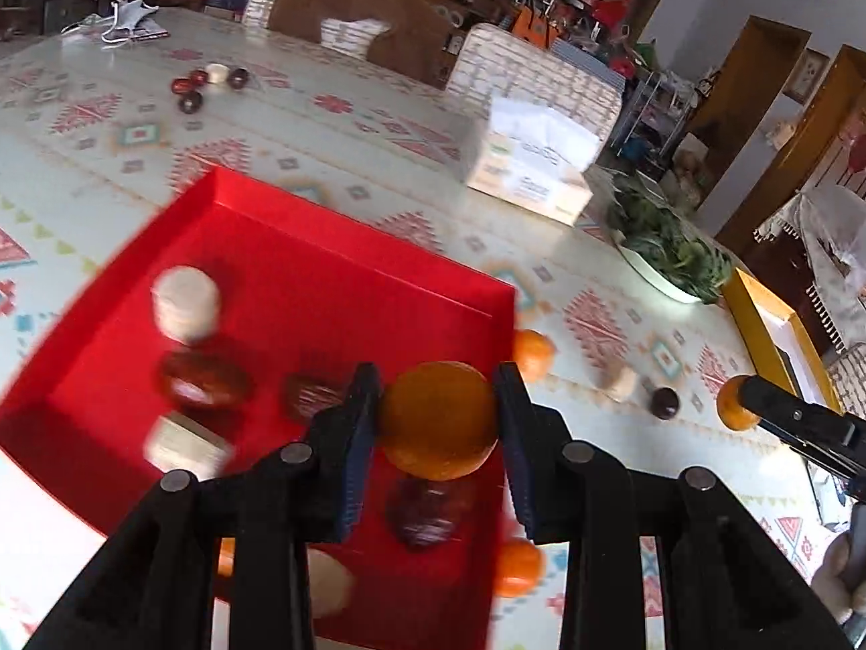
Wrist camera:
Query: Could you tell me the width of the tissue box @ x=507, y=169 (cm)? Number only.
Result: 5.8
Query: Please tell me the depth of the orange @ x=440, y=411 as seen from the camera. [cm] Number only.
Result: 10.4
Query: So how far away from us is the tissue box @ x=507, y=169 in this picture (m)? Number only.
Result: 0.418
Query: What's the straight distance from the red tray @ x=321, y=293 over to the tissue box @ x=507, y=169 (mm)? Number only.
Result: 247
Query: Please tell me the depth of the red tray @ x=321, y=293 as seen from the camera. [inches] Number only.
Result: 10.2
